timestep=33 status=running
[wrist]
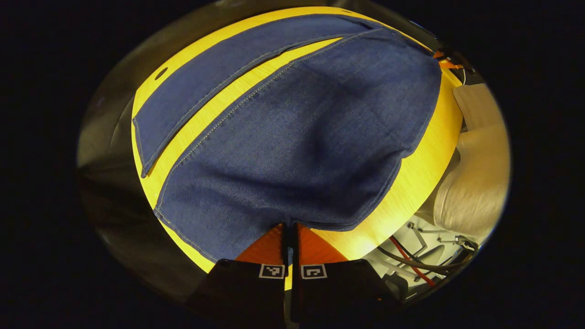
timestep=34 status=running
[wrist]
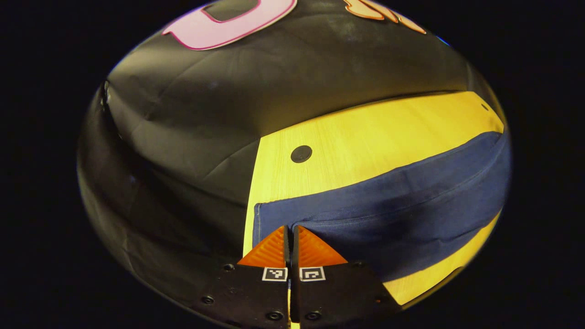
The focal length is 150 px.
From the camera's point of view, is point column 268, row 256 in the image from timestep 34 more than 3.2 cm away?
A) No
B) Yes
B

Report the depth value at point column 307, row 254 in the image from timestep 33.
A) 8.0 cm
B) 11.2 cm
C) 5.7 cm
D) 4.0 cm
A

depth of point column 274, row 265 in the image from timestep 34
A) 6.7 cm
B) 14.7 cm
A

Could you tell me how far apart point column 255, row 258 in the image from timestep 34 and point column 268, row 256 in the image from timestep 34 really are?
0.8 cm.

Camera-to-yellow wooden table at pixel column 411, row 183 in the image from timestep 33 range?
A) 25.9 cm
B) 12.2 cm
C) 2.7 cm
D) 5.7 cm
B

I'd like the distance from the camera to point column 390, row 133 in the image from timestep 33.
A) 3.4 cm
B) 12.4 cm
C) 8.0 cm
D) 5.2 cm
B

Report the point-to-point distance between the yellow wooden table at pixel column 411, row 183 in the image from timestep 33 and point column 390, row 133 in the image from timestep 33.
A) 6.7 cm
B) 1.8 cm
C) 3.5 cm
A

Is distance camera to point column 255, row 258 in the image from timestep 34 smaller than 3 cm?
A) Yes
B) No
B

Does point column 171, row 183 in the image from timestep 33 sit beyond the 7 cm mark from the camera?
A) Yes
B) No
A

